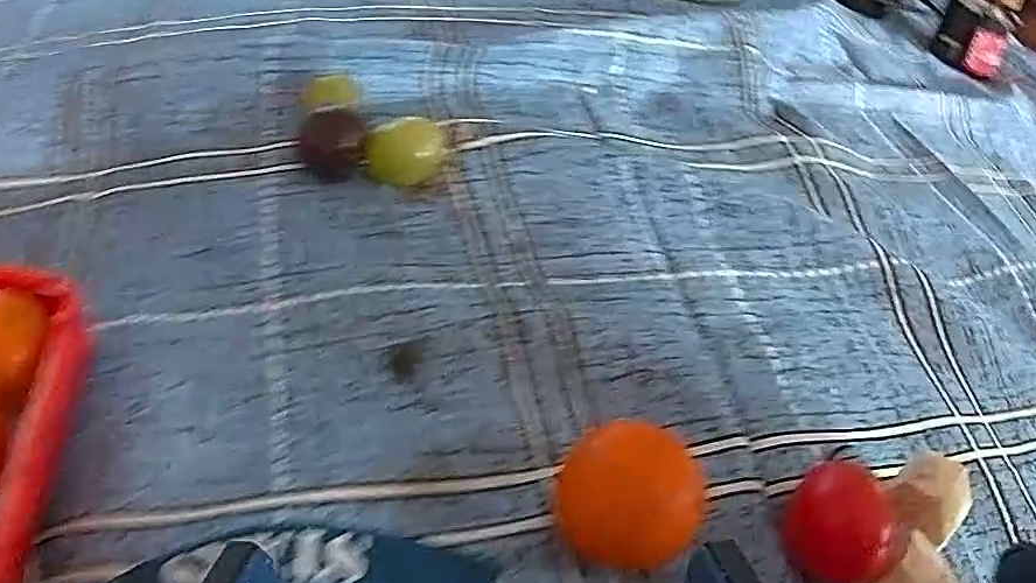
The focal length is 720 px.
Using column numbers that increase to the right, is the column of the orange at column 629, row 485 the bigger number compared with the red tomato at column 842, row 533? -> No.
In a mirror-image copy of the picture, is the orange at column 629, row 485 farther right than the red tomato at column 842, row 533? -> Yes.
